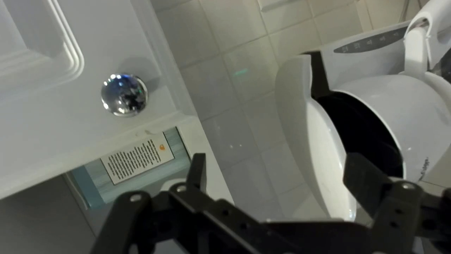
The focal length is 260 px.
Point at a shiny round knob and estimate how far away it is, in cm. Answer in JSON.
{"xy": [124, 95], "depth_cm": 18.0}
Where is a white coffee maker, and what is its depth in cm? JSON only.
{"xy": [391, 95], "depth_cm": 26.1}
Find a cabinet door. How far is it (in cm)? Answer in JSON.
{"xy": [70, 116], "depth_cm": 18.7}
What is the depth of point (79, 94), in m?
0.187
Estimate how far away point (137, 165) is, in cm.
31.9
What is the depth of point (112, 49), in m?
0.191
